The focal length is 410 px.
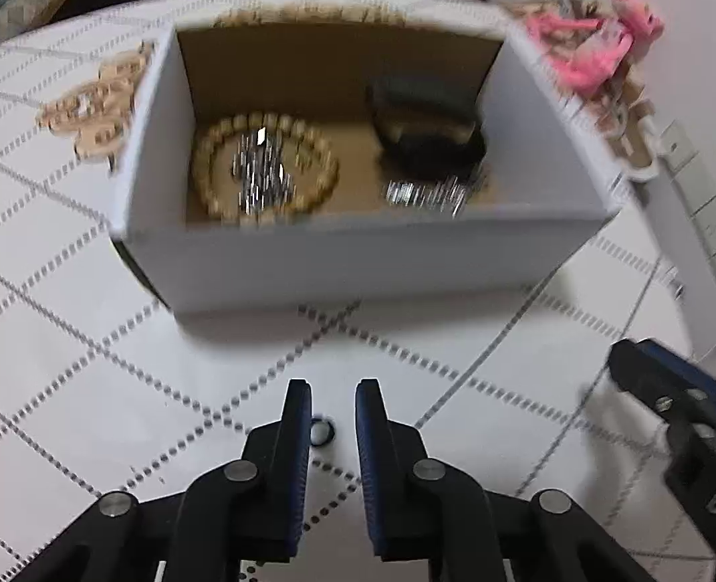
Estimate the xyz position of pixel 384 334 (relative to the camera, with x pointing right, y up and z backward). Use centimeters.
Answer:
(1.2, -1.9, -18.0)

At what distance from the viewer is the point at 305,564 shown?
0.14 meters

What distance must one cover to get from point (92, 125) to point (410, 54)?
198 millimetres

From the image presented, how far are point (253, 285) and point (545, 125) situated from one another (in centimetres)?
15.1

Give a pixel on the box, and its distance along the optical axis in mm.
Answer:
(361, 258), 141 mm

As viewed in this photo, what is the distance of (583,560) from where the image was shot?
5.1 cm

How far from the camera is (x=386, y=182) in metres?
0.21

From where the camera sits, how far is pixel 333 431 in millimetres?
159

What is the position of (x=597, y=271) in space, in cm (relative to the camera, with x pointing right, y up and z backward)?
(14.3, 1.1, -21.5)

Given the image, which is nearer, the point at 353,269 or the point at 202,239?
the point at 202,239

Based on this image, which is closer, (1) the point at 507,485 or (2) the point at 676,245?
(1) the point at 507,485

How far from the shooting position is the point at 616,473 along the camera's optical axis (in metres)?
0.17

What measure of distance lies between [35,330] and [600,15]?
1062 millimetres

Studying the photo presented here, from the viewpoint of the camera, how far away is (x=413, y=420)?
0.17 meters

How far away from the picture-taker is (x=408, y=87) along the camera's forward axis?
169 millimetres

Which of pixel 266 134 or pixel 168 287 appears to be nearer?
pixel 168 287

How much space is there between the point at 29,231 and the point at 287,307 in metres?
0.15

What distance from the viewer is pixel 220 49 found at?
0.551 ft
